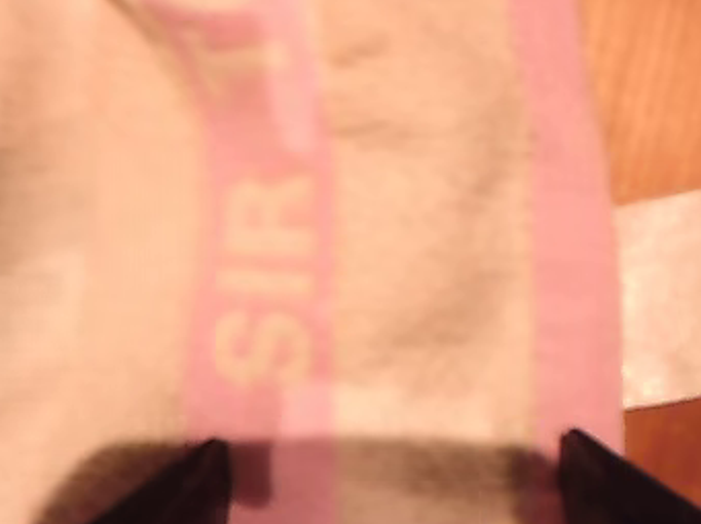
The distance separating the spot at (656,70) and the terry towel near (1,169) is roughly 0.10m.
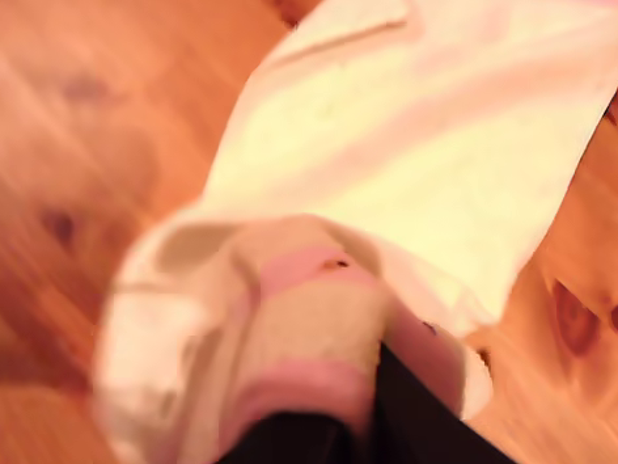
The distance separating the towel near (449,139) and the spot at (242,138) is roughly 0.12m.
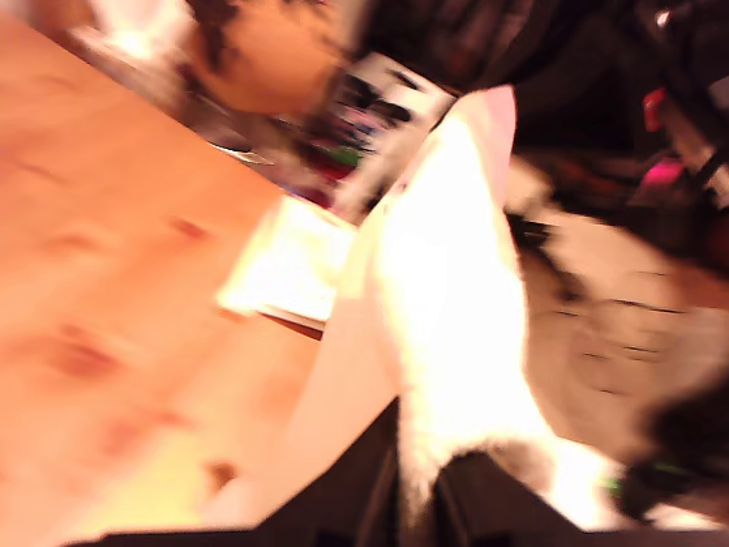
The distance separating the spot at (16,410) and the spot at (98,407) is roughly 0.05m.
